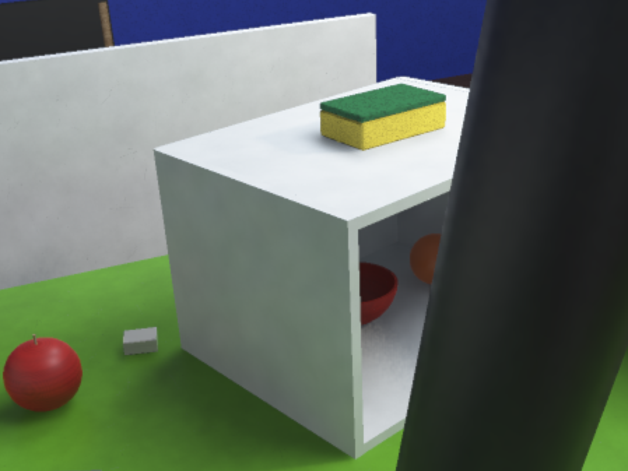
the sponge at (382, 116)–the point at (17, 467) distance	0.430 m
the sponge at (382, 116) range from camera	0.735 m
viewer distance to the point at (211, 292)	0.773 m
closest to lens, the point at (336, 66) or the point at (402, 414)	the point at (402, 414)
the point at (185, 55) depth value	1.254 m
